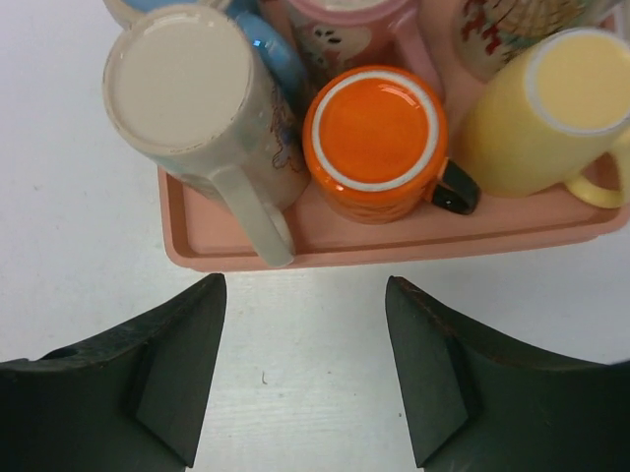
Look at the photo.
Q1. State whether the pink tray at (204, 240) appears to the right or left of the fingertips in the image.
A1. Left.

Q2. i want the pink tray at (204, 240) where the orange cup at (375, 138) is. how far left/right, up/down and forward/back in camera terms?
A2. Right by 12.3 cm, up by 5.9 cm, back by 9.5 cm.

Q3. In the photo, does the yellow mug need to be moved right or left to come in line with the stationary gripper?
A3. Left.

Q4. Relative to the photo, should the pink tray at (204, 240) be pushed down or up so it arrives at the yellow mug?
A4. Up.

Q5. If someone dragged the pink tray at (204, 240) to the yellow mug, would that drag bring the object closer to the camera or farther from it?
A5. Closer.

